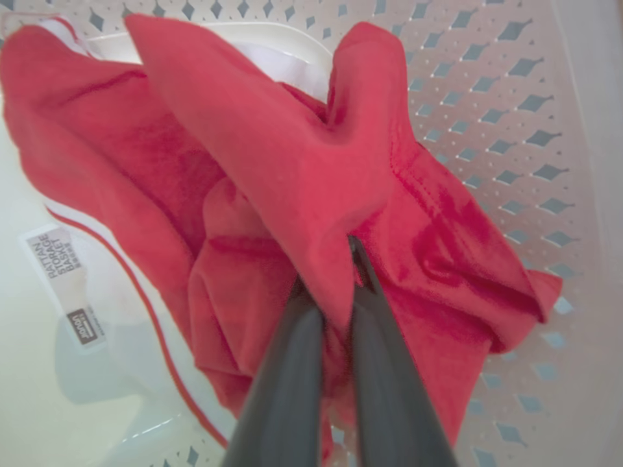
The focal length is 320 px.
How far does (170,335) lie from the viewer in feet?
0.519

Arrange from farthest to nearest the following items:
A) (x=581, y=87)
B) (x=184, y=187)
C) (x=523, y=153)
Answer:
(x=184, y=187), (x=523, y=153), (x=581, y=87)

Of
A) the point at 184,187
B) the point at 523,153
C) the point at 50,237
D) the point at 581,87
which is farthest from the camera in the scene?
the point at 50,237

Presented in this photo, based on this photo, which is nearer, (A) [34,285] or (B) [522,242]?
(B) [522,242]

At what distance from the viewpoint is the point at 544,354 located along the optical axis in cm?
10.9

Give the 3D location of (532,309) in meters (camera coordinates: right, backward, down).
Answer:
(0.082, -0.110, 0.028)

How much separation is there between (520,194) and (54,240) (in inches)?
7.93

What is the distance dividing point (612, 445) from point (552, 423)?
0.055 feet

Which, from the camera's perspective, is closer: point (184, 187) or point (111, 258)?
point (184, 187)

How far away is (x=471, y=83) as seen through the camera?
109mm

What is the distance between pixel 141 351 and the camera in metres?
0.164

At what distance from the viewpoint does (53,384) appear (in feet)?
0.522

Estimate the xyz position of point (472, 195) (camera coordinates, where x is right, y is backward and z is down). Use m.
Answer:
(0.062, -0.117, -0.015)

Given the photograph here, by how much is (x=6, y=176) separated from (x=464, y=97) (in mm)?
198

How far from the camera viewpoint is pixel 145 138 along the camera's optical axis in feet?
0.410

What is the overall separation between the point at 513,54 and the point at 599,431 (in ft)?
0.401

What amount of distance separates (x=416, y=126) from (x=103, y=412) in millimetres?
204

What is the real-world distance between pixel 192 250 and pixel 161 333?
6.0 cm

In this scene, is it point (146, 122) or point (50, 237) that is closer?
point (146, 122)

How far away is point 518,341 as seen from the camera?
112mm

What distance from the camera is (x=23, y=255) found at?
0.152 m

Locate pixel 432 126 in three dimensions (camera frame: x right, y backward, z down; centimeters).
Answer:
(5.3, -13.1, -4.7)

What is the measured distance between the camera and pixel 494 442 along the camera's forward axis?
0.105 meters
